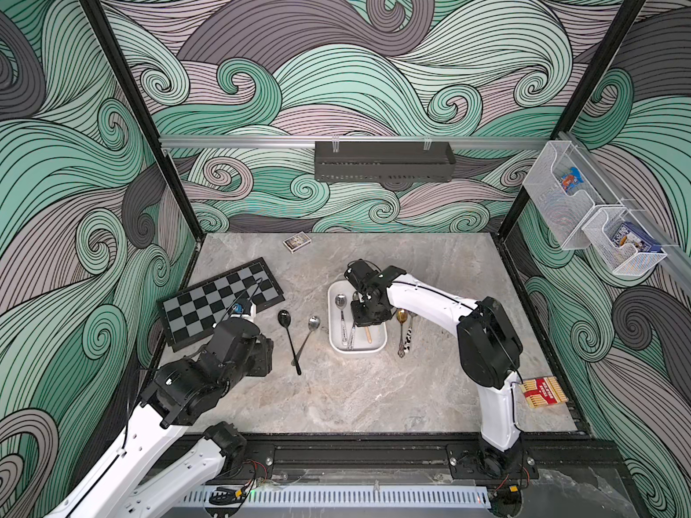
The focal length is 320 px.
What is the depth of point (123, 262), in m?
0.847
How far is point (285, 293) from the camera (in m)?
1.066
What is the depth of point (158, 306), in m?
0.984
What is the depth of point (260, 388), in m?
0.865
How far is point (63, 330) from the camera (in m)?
0.657
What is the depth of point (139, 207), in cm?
91.4
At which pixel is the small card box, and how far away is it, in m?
(295, 242), 1.191 m
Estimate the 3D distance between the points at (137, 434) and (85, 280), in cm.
46.2
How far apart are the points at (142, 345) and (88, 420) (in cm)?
23.5
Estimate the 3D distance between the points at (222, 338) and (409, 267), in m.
0.797
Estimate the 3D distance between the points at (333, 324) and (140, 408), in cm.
60.8
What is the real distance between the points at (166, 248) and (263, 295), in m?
0.367
